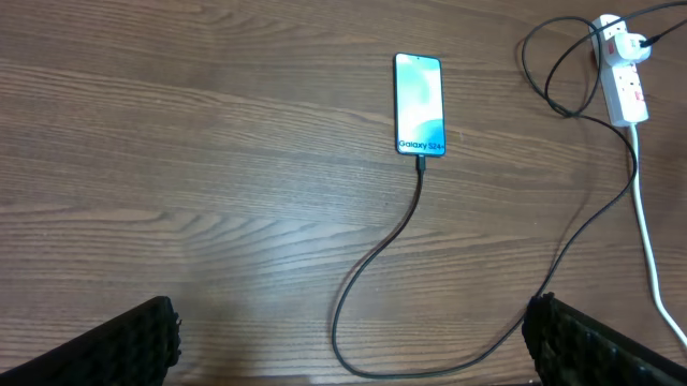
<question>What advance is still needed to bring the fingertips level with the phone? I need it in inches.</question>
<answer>16.7</answer>
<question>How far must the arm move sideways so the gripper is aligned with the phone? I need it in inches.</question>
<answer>right 4.4</answer>
